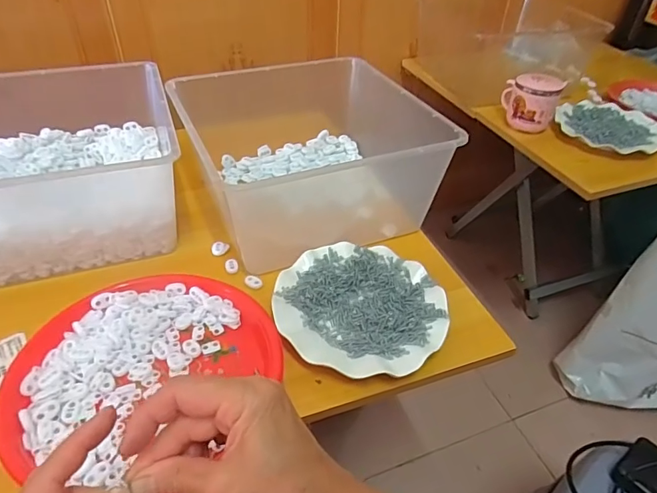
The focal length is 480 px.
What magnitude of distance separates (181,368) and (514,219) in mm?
928

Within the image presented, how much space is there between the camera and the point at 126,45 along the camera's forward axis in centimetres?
86.1

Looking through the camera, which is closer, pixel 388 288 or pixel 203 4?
pixel 388 288

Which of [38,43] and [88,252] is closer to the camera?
[88,252]

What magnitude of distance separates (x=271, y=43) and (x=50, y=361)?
74.7 centimetres

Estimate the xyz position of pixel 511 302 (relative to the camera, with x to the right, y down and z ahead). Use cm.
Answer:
(46.4, 14.3, 120.7)

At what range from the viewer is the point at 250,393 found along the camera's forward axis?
0.840 feet

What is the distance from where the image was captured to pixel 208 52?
0.932 metres

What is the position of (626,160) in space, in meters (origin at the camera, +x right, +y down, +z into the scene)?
(0.462, -0.133, 0.739)

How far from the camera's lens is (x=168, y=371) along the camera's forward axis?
0.458 metres

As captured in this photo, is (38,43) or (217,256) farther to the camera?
(38,43)

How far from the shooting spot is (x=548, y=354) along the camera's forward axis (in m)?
1.105

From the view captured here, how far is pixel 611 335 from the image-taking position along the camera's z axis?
89.7cm

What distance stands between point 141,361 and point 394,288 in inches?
10.81

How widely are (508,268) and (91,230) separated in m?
1.017

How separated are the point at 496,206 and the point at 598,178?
456 mm

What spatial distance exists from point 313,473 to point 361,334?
0.255 meters

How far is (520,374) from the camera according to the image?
1.065 meters

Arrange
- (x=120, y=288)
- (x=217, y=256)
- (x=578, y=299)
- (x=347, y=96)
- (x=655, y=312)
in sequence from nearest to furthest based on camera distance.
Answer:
1. (x=120, y=288)
2. (x=217, y=256)
3. (x=347, y=96)
4. (x=655, y=312)
5. (x=578, y=299)

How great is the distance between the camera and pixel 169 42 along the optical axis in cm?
89.1

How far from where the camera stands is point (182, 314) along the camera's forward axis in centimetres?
50.4

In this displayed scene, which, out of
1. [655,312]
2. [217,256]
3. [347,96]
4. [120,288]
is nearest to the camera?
[120,288]

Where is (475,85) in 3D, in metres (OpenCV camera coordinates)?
(0.278, -0.304, 0.901)
